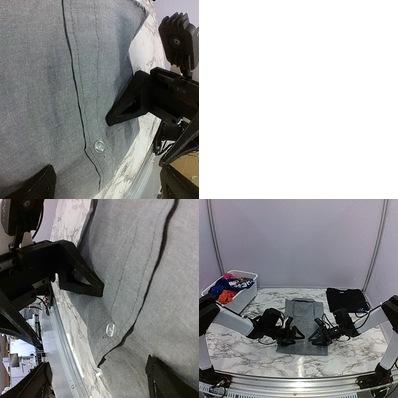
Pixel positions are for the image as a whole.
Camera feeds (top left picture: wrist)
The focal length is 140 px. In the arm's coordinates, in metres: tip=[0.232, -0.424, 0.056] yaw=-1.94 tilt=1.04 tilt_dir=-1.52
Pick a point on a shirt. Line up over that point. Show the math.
Shirt: at (25, 83)
Going straight down, the gripper lands at: (72, 161)
Offset right in the picture ≈ -0.040 m
Offset up in the picture ≈ 0.067 m
Picture right, in the arm's axes = (cos(yaw), sin(yaw)) = (cos(-1.94), sin(-1.94)) = (-0.361, -0.933)
Picture up, in the arm's axes = (-sin(yaw), cos(yaw)) = (0.933, -0.361)
Move = offset right · picture right + offset up · picture up = -0.040 · (-0.361, -0.933) + 0.067 · (0.933, -0.361) = (0.077, 0.013) m
New position = tip + move = (0.232, -0.424) + (0.077, 0.013) = (0.309, -0.411) m
Length of the move = √(0.077² + 0.013²) = 0.078 m
Lined up already (within 0.02 m)? 0.078 ≥ 0.02, so no
